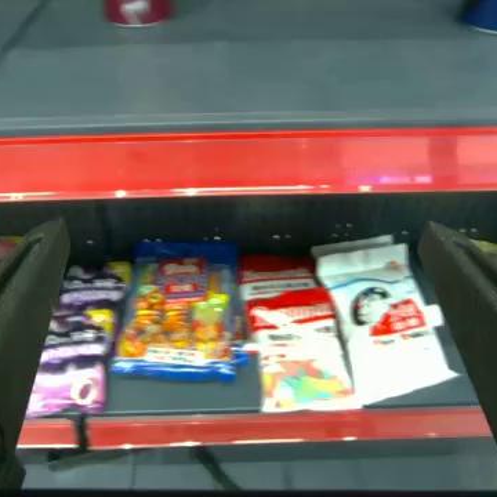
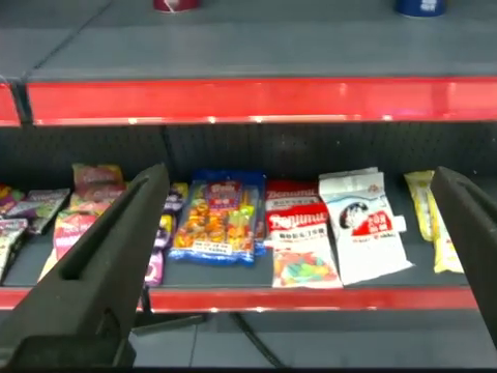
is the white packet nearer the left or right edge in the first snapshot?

right

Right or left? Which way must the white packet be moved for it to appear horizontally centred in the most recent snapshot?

left

